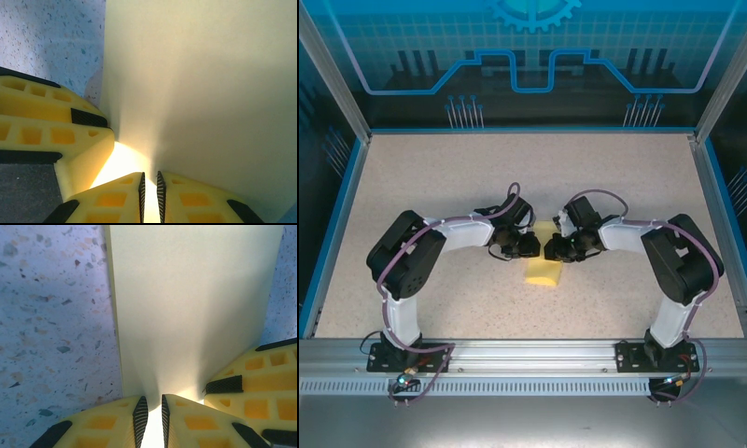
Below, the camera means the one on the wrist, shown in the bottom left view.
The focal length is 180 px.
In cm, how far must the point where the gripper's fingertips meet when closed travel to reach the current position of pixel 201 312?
5.3

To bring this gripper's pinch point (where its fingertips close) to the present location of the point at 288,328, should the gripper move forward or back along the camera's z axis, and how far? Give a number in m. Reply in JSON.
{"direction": "forward", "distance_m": 0.046}

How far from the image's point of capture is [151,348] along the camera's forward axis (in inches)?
3.35

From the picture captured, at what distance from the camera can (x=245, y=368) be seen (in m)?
0.102

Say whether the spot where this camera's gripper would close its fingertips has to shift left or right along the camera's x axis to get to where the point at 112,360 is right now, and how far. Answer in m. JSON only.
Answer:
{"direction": "left", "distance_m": 0.017}

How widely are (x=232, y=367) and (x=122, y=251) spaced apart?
9.1 centimetres

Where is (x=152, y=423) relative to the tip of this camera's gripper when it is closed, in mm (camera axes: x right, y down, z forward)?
(1, 14, 5)

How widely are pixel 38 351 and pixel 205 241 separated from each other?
3.33 inches

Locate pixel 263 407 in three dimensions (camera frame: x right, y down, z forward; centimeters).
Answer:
(5.1, 3.1, 7.9)

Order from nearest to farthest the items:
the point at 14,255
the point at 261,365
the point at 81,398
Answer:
the point at 14,255 < the point at 81,398 < the point at 261,365

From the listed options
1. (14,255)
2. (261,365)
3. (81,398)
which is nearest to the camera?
(14,255)

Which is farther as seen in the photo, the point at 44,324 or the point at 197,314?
the point at 197,314

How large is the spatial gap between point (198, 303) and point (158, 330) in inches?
1.01

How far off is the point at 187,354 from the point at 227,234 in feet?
0.207

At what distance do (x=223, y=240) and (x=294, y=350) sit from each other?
0.068 metres

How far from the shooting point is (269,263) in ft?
0.358

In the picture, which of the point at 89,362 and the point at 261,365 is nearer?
the point at 89,362

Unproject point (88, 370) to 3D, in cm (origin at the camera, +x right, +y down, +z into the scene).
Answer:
(-2.5, 1.4, 7.4)

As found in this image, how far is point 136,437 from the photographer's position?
81 mm

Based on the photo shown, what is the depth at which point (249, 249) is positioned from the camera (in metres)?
0.098

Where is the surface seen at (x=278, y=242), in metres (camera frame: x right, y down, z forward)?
(0.079, -0.057, 0.108)

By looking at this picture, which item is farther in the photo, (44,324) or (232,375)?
(232,375)

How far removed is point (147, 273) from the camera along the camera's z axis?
2.95 inches

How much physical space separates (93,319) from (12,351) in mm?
29

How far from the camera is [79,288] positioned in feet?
0.214

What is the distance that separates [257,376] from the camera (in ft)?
0.304

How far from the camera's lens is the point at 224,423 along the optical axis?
0.201 feet
